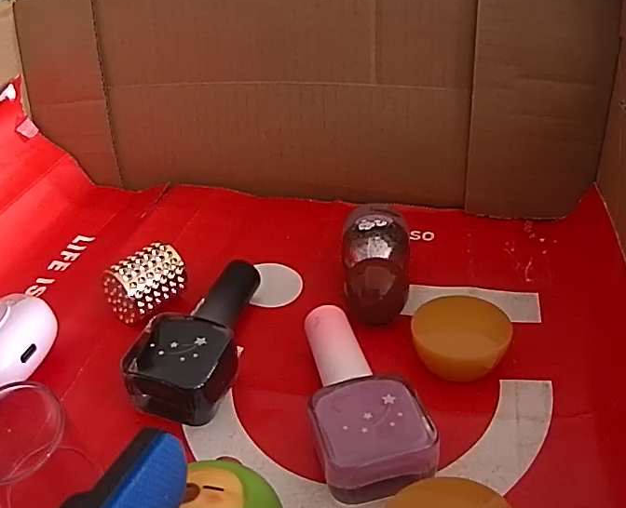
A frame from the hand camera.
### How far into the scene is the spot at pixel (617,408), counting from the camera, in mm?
roughly 166 millimetres

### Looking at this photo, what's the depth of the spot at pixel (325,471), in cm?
roughly 15.7 centimetres

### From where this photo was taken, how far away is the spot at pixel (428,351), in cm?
roughly 19.5 centimetres

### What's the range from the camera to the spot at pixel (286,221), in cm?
roughly 30.1 centimetres

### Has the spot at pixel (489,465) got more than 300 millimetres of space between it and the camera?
no

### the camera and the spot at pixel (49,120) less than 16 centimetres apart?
no

